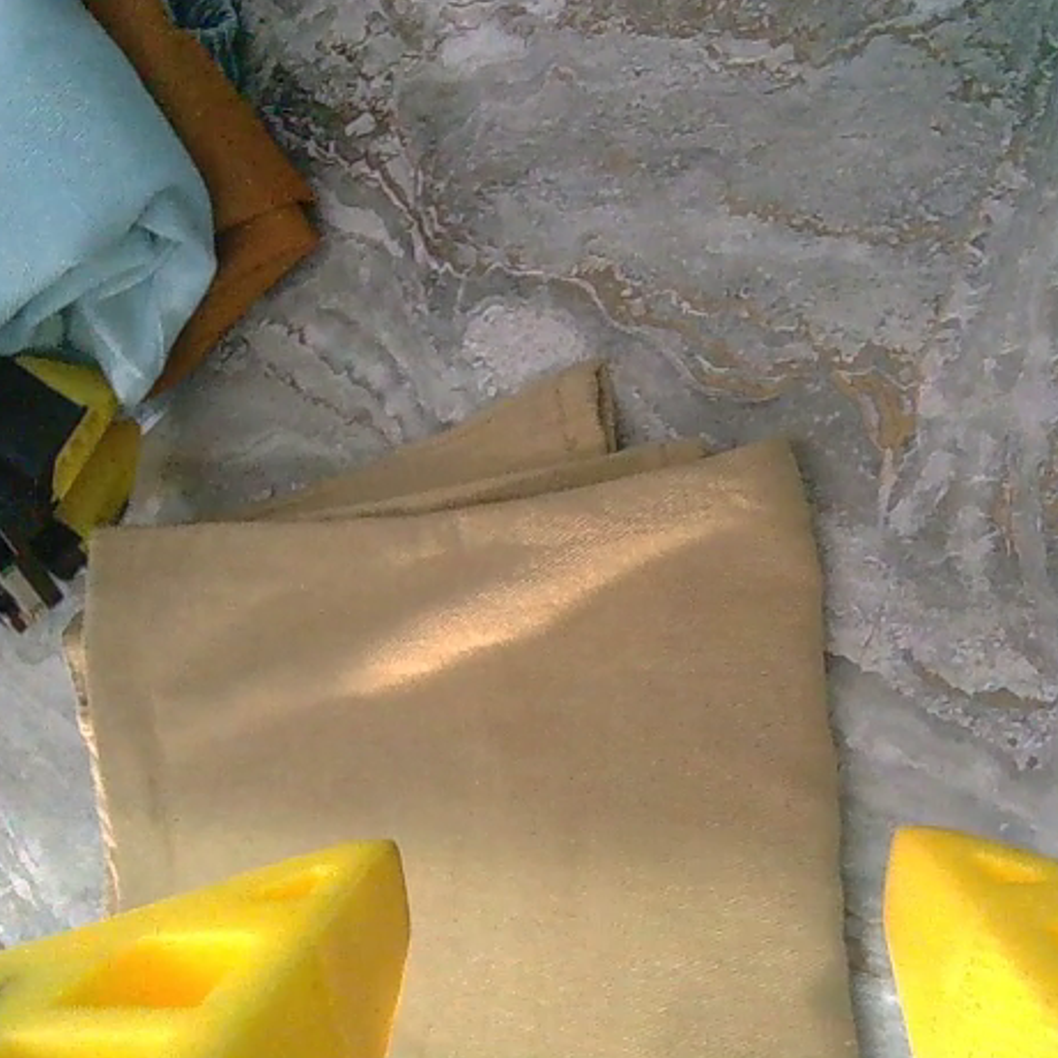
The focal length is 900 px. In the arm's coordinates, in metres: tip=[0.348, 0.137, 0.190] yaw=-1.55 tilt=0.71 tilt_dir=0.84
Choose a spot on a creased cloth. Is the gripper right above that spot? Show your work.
Creased cloth: at (518, 652)
Going straight down, the gripper lands at: (981, 674)
Gap right in the image ≈ -0.136 m
Gap up in the image ≈ 0.003 m
Image right, in the arm's axes = (cos(yaw), sin(yaw)) = (cos(-1.55), sin(-1.55)) = (0.021, -1.000)
Image up, in the arm's axes = (-sin(yaw), cos(yaw)) = (1.000, 0.021)
Move = gap right * image right + gap up * image up = -0.136 * (0.021, -1.000) + 0.003 * (1.000, 0.021) = (0.000, 0.136) m
Target = tip + move = (0.348, 0.137) + (0.000, 0.136) = (0.348, 0.273) m
Length of the move = sqrt(0.000^2 + 0.136^2) = 0.136 m
Lined up (within 0.02 m)? 0.136 >= 0.02, so no
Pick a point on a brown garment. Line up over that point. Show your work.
Brown garment: at (261, 231)
Going straight down, the gripper lands at: (981, 674)
Gap right in the image ≈ -0.251 m
Gap up in the image ≈ 0.160 m
Image right, in the arm's axes = (cos(yaw), sin(yaw)) = (cos(-1.55), sin(-1.55)) = (0.021, -1.000)
Image up, in the arm's axes = (-sin(yaw), cos(yaw)) = (1.000, 0.021)
Move = gap right * image right + gap up * image up = -0.251 * (0.021, -1.000) + 0.160 * (1.000, 0.021) = (0.155, 0.254) m
Target = tip + move = (0.348, 0.137) + (0.155, 0.254) = (0.503, 0.391) m
Length of the move = sqrt(0.155^2 + 0.254^2) = 0.298 m
Lined up before moving (within 0.02 m)? 0.298 >= 0.02, so no
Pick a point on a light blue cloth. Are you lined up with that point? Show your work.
Light blue cloth: at (51, 201)
Going straight down, the gripper lands at: (981, 674)
Gap right in the image ≈ -0.266 m
Gap up in the image ≈ 0.154 m
Image right, in the arm's axes = (cos(yaw), sin(yaw)) = (cos(-1.55), sin(-1.55)) = (0.021, -1.000)
Image up, in the arm's axes = (-sin(yaw), cos(yaw)) = (1.000, 0.021)
Move = gap right * image right + gap up * image up = -0.266 * (0.021, -1.000) + 0.154 * (1.000, 0.021) = (0.148, 0.269) m
Target = tip + move = (0.348, 0.137) + (0.148, 0.269) = (0.496, 0.406) m
Length of the move = sqrt(0.148^2 + 0.269^2) = 0.307 m
Lined up (within 0.02 m)? 0.307 >= 0.02, so no
